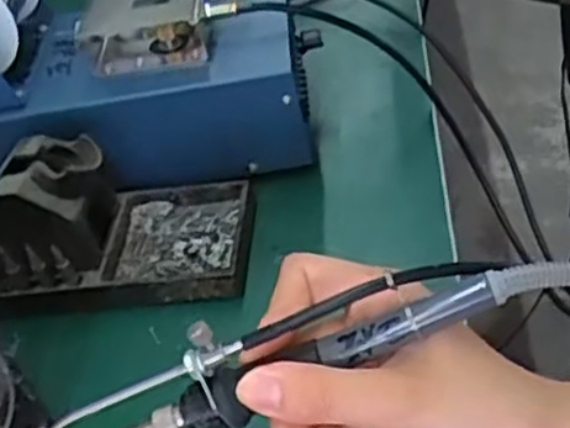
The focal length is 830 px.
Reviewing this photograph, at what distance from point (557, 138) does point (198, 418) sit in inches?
59.40

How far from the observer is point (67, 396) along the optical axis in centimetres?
39.5

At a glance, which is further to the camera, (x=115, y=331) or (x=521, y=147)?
(x=521, y=147)

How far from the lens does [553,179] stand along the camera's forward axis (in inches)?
62.05

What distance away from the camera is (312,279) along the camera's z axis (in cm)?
30.8

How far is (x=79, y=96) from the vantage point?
1.517ft

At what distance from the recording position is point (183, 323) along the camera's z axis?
420 mm

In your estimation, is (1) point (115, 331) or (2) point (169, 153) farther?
(2) point (169, 153)

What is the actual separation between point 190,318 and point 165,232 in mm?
62

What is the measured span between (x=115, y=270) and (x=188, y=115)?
91 millimetres

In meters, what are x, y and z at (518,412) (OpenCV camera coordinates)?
(0.081, 0.069, 0.279)

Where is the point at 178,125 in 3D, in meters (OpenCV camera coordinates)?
(-0.056, -0.048, 0.463)

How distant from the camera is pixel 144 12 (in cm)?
46.2

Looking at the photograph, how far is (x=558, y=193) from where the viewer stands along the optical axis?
1.52 m

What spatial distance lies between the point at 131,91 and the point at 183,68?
31mm

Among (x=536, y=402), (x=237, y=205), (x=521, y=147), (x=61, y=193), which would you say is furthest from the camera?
(x=521, y=147)

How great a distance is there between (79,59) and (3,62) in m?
0.04

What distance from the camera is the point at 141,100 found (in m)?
0.45

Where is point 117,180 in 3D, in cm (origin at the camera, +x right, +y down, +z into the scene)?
(-9.1, -1.8, 47.7)

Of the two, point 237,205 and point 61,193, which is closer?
point 61,193

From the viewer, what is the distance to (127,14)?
46.5cm

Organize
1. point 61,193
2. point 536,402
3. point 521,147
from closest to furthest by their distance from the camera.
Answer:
point 536,402
point 61,193
point 521,147

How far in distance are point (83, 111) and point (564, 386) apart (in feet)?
0.94
